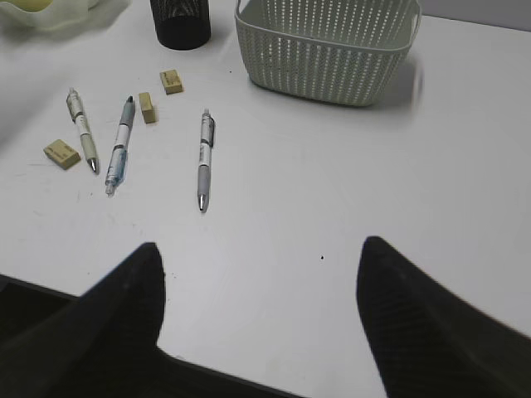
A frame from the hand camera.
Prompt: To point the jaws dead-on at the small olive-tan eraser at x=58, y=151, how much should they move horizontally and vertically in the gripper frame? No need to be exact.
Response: left: 21 centimeters, down: 8 centimeters

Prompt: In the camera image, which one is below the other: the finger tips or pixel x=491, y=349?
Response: pixel x=491, y=349

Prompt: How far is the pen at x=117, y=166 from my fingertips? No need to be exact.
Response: about 35 centimeters

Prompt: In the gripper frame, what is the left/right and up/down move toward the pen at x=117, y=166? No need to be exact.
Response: left: 15 centimeters, down: 9 centimeters

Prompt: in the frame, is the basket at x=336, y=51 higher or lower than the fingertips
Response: higher

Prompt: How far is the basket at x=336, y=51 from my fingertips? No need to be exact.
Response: about 36 centimeters

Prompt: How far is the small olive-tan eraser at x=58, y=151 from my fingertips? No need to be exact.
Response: about 39 centimeters

